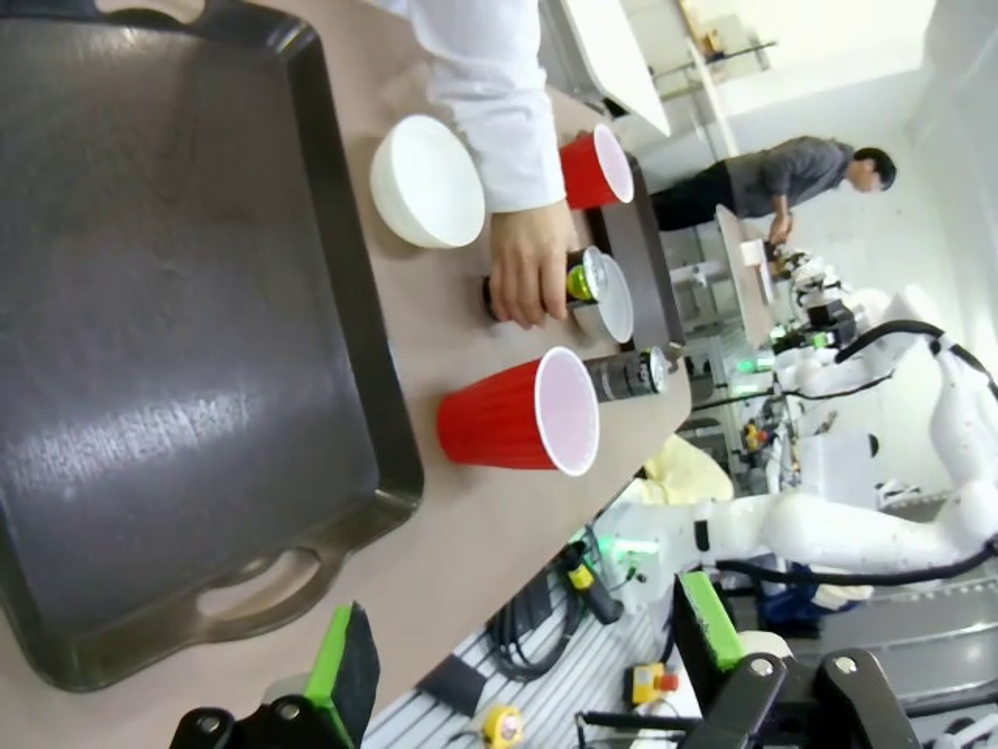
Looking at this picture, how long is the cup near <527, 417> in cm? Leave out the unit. 12.6
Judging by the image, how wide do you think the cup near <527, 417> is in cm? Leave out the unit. 7.7
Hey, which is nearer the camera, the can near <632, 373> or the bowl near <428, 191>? bowl
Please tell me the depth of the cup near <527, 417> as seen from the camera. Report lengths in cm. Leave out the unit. 39.0
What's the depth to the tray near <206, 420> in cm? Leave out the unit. 28.5
